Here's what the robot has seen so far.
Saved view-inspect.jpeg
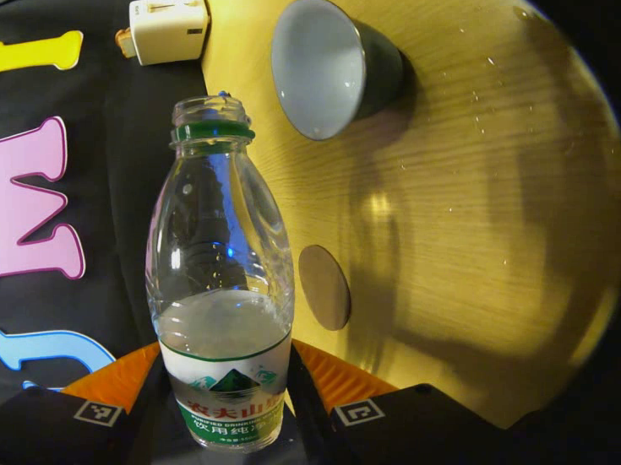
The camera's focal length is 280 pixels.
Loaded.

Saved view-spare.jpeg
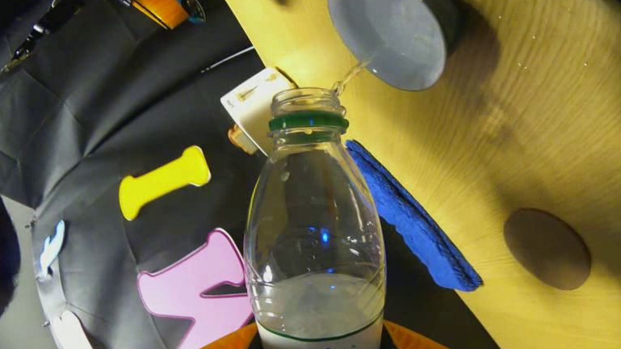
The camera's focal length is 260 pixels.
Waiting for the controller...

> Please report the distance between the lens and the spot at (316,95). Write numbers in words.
Four inches
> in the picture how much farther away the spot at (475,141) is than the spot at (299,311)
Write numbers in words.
Three inches
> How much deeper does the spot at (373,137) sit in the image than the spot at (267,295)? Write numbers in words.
Eleven inches
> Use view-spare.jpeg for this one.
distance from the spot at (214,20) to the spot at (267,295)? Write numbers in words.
Thirty inches
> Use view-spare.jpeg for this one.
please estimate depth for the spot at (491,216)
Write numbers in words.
Eight inches
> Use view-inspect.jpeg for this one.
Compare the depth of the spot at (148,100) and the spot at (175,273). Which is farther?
The spot at (148,100)
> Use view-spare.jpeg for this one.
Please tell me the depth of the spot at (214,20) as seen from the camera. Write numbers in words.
Twenty-two inches
